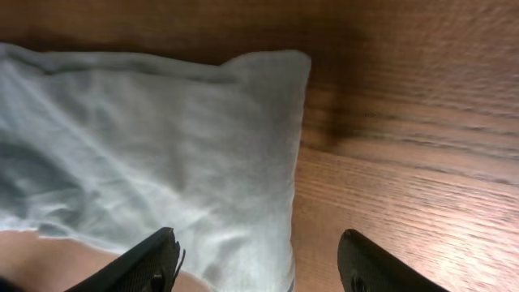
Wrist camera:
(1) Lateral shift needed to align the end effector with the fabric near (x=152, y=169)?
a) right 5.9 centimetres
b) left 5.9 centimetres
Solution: b
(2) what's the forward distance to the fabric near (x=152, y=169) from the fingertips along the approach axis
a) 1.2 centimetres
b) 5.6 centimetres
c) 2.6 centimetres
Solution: b
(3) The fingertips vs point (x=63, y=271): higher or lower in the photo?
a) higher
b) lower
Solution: a
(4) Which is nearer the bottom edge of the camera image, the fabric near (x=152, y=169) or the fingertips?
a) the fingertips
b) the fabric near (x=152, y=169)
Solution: a
